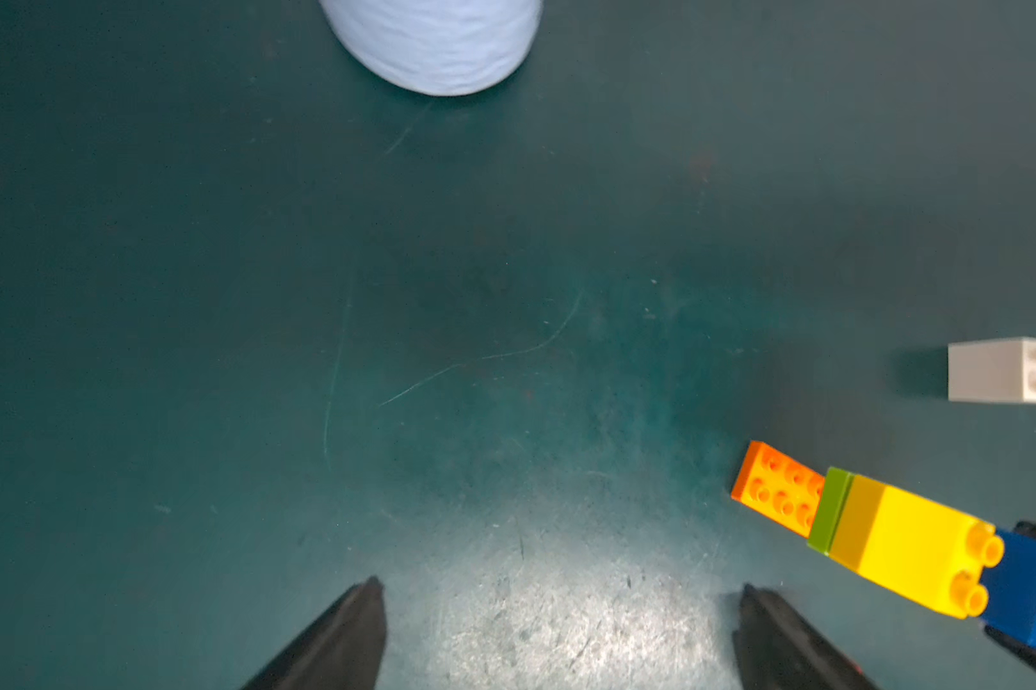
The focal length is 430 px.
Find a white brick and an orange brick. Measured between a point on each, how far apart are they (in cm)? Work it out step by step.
White brick: pixel (1007, 371), depth: about 24.0 cm
Orange brick: pixel (779, 486), depth: about 22.4 cm
Gap in the image plane: about 14.7 cm
Depth gap = 24.0 - 22.4 = 1.6 cm
Total distance = sqrt(gap in the image plane^2 + depth gap^2) = sqrt(14.7^2 + 1.6^2) = 14.8 cm
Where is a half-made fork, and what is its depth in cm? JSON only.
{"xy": [885, 532], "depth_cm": 14.4}
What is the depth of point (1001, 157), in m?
0.285
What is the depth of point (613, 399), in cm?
21.9
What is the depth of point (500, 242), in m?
0.210
